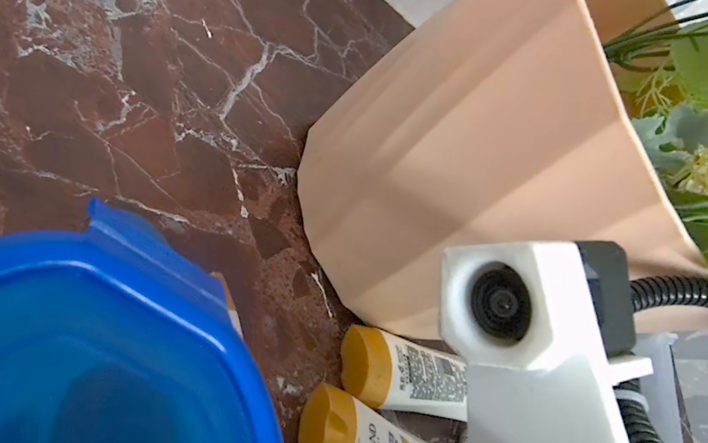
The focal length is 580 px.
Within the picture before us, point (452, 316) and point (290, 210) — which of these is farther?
point (290, 210)

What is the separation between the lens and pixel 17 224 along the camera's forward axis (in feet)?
0.729

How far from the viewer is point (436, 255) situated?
0.298 meters

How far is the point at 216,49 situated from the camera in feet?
1.145

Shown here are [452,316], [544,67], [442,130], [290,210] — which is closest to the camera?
[452,316]

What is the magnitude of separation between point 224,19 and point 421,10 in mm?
283

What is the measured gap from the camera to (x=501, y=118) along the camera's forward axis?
26.1 cm

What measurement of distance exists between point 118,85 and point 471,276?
0.204 meters

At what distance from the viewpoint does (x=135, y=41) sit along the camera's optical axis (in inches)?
11.83

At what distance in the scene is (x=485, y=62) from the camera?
0.267 m

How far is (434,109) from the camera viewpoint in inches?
11.17

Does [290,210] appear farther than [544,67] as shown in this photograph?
Yes

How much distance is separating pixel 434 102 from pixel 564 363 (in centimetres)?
14.8

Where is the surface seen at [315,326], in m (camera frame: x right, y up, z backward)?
(-0.026, -0.058, -0.348)

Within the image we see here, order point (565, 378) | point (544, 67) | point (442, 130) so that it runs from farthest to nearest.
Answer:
point (442, 130), point (544, 67), point (565, 378)

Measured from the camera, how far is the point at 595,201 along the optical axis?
247 millimetres

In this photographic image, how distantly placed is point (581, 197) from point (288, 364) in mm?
165

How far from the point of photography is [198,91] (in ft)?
1.071

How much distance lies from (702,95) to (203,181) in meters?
0.241

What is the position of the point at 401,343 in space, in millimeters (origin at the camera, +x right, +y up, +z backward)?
(24, -68, -368)

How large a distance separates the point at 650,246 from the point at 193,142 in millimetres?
214

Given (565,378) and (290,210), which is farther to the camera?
(290,210)

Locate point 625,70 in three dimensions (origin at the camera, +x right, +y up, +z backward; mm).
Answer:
(132, 73, -329)
